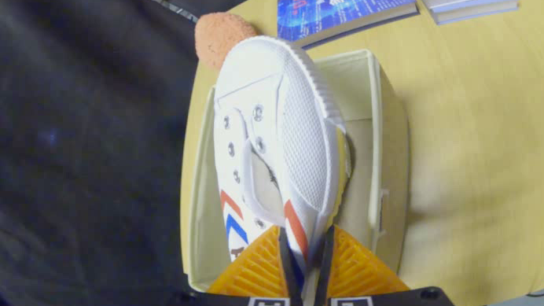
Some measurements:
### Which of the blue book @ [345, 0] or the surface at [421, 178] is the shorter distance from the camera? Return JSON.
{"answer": "surface at [421, 178]"}

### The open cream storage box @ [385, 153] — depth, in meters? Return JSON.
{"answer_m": 0.174}

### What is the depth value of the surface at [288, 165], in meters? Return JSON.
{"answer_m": 0.119}

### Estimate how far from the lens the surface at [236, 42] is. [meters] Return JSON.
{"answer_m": 0.456}

